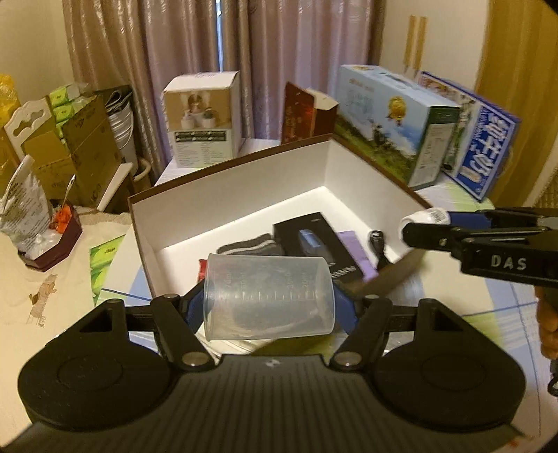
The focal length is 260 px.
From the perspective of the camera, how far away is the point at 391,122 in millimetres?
455

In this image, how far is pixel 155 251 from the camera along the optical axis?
15.14 inches

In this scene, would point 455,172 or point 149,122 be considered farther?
point 149,122

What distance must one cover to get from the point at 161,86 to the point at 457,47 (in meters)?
1.42

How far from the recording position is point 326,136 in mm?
425

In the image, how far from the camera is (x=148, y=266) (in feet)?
0.85

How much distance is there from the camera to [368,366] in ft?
0.19

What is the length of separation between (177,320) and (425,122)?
1.545 feet

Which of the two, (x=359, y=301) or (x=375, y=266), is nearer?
(x=359, y=301)

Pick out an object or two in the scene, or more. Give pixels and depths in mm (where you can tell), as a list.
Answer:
- blue box [485,139]: 418 mm
- blue-green milk carton [394,122]: 447 mm
- purple packet [356,249]
- clear plastic measuring cup [269,296]
- crumpled bag [42,237]
- pill bottle [424,218]

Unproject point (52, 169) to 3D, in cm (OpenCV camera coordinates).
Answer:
(-88.5, -21.1, 75.2)

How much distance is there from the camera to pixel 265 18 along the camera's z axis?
1.00 meters

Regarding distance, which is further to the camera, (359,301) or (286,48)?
(286,48)

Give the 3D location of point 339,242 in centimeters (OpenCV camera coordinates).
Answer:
(9.3, 2.8, 35.4)

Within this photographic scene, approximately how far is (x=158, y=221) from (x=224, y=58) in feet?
3.79

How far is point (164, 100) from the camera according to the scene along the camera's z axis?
437 millimetres

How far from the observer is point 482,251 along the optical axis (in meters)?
0.10

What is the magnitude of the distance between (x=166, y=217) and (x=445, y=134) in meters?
0.53
